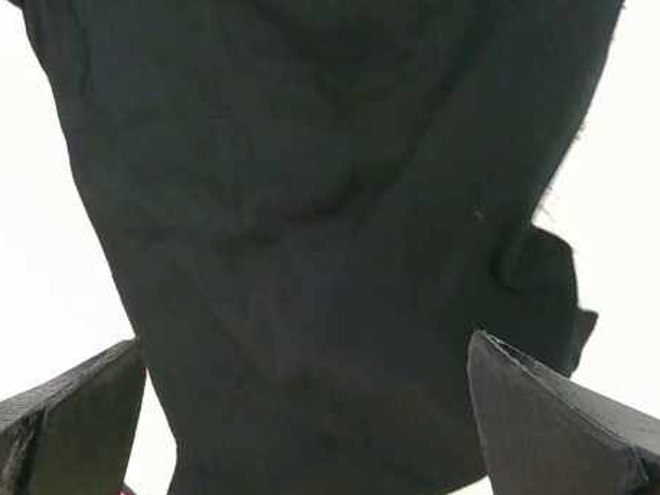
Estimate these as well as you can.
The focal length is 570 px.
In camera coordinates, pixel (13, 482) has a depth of 3 in.
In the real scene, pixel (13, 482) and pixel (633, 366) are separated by 10 in, point to point.
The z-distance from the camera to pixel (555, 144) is 9 in.
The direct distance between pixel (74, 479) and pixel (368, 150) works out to 8 in.
